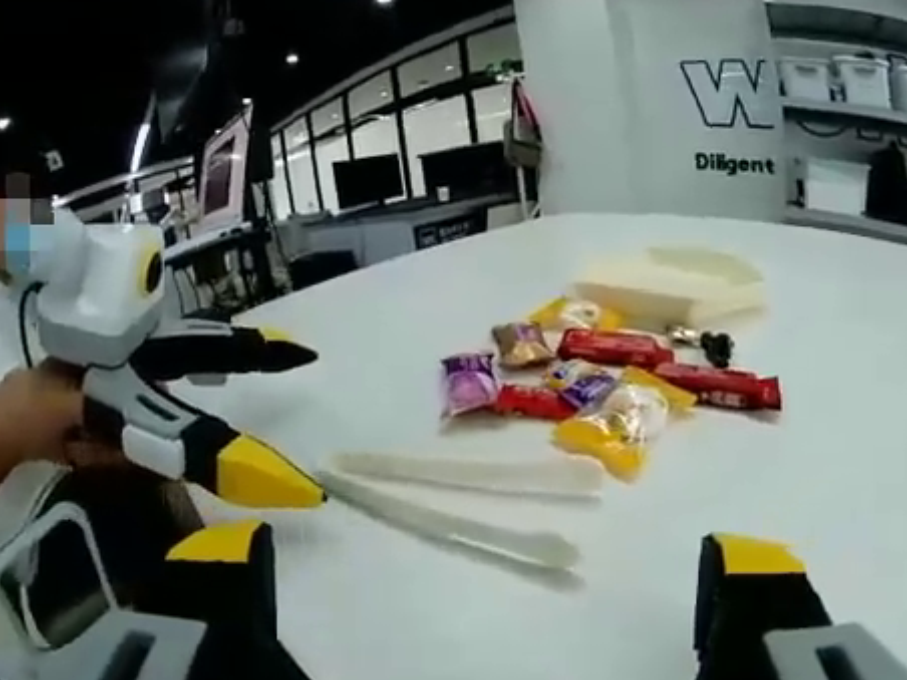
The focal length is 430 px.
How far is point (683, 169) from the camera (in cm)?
230.4
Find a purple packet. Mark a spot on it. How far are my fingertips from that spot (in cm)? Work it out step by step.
Where the fingertips would meet: pixel (512, 518), depth ~ 12.8 cm
Purple packet: pixel (468, 372), depth ~ 27.3 cm
Forward = object depth - fingertip depth = 27.3 - 12.8 = 14.5 cm
Right of the fingertips ~ -1.7 cm
Down from the fingertips ~ -3.8 cm
Total distance = sqrt(forward**2 + right**2 + down**2) = sqrt(14.5**2 + (-1.7)**2 + (-3.8)**2) = 15.1 cm
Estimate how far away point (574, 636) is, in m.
0.12
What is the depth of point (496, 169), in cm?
300.6
